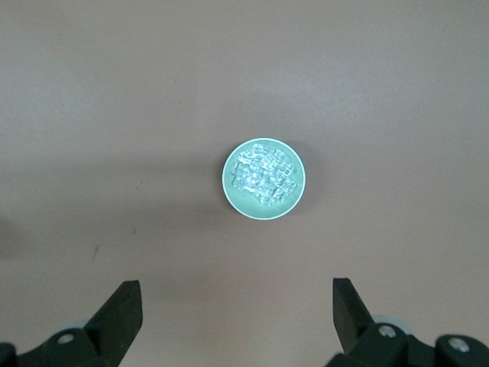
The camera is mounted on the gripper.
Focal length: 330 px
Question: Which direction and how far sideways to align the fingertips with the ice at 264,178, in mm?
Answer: 25 mm to the right

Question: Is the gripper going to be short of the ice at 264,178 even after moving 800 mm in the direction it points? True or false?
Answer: false

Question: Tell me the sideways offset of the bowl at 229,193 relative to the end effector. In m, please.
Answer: 0.034 m to the left

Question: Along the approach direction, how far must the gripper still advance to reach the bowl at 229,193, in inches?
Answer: ~15.0 in

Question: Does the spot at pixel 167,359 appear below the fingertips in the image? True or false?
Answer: true

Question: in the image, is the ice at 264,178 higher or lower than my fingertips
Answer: higher

